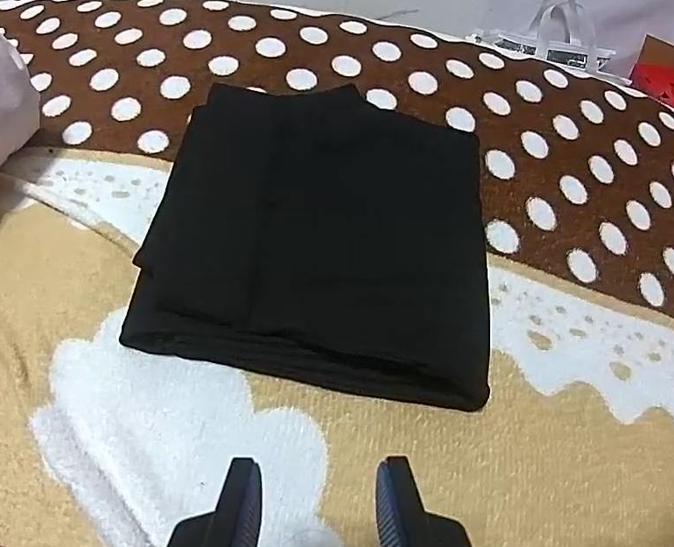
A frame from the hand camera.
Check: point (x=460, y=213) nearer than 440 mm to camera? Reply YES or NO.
YES
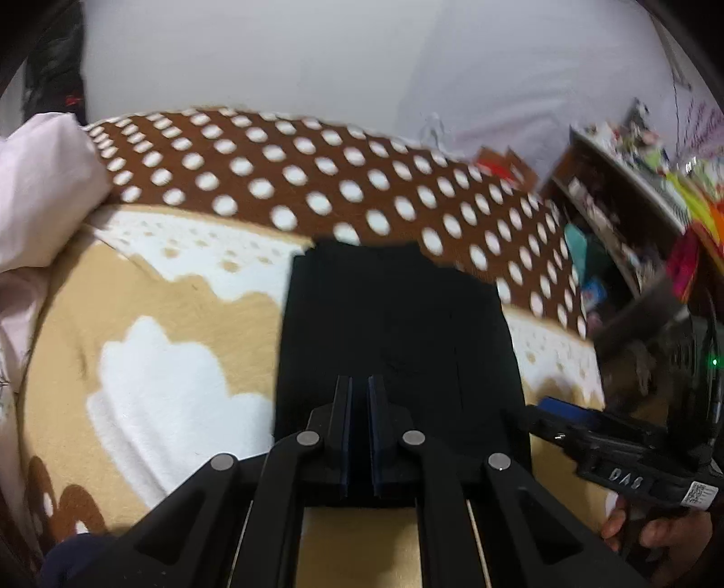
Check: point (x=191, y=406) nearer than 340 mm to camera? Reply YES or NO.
YES
